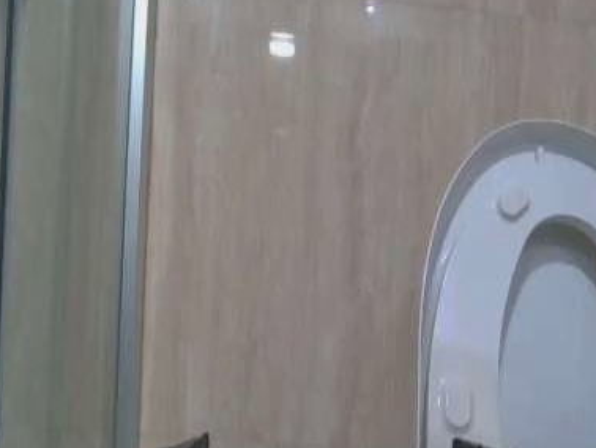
If you measured from the camera, would the spot at pixel (90, 161) or the spot at pixel (253, 16) be closer? Use a full sentence. In the depth comparison of the spot at pixel (90, 161) and the spot at pixel (253, 16), the closer one is the spot at pixel (90, 161).
Could you estimate how far the spot at pixel (530, 336) is from the camera? Use a full sentence. Looking through the camera, the spot at pixel (530, 336) is about 61.8 cm away.
what depth is the spot at pixel (487, 130) at
Use a full sentence. The spot at pixel (487, 130) lies at roughly 91.0 cm from the camera.
Has the spot at pixel (448, 426) got more than 30 cm of space between it and the camera? Answer yes or no. Yes
I need the actual distance from the spot at pixel (90, 161) to the spot at pixel (333, 328), not the on-screen one. Use a full sentence. The distance from the spot at pixel (90, 161) to the spot at pixel (333, 328) is 41.4 cm.
Let me check the distance from the spot at pixel (530, 336) to the spot at pixel (175, 92). Use a full sentence. The straight-line distance between the spot at pixel (530, 336) and the spot at pixel (175, 92) is 61.9 cm.
